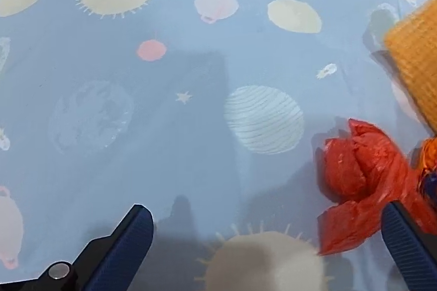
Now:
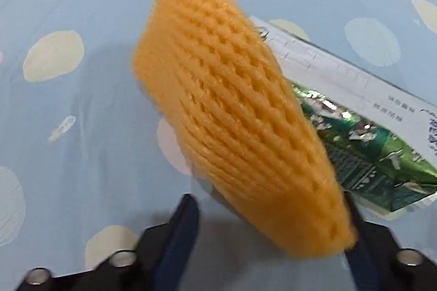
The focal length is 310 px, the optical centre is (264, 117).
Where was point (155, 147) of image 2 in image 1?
[393, 97]
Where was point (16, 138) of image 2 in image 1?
[282, 68]
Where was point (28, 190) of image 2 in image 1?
[307, 109]
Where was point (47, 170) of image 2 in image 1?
[321, 97]
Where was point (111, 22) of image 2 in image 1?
[334, 7]
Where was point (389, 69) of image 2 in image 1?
out of view
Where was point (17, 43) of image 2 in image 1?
out of view
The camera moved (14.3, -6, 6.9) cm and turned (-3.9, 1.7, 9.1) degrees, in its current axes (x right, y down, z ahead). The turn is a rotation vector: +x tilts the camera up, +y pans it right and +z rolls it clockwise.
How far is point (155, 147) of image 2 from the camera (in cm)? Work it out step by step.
Match in image 1: (393, 97)
Lens distortion: too large to triangulate
Depth by eye: about 15.2 cm
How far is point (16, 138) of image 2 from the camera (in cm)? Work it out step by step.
Match in image 1: (282, 68)
Lens distortion: too large to triangulate
Depth by eye: about 13.5 cm
